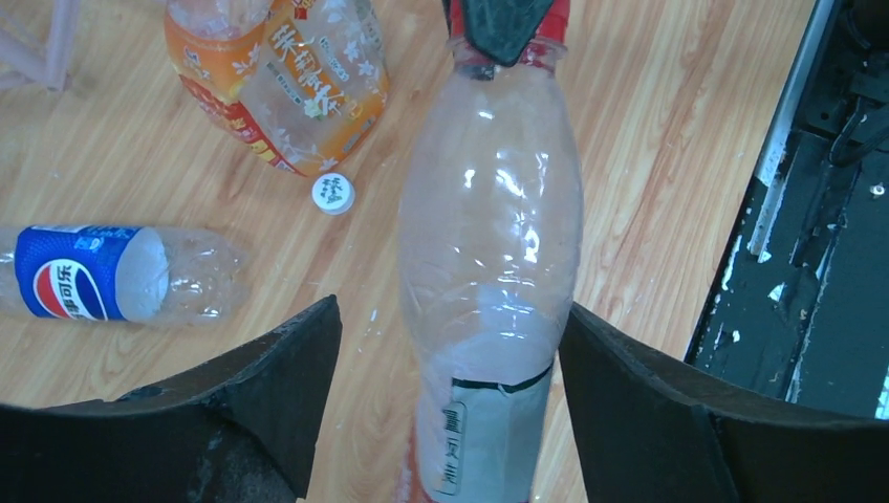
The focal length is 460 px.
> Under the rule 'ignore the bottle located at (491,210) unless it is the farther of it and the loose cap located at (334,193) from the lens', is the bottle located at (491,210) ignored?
yes
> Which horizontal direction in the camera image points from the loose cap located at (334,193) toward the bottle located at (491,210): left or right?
right
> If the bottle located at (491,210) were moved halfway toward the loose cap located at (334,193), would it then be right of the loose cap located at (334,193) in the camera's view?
yes
